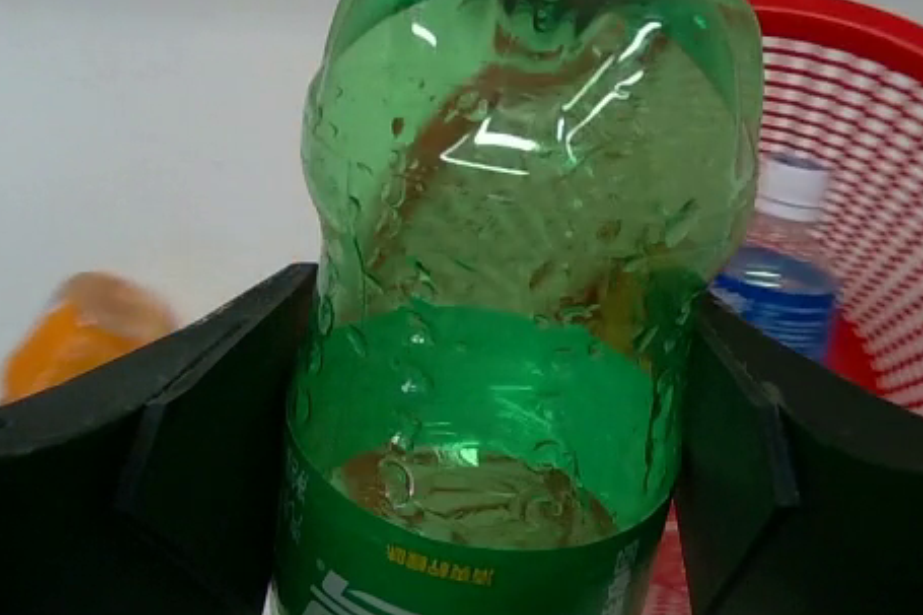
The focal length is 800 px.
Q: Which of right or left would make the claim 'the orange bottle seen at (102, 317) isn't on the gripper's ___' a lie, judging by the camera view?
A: Left
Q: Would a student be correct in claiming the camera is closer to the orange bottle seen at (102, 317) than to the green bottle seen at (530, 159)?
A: No
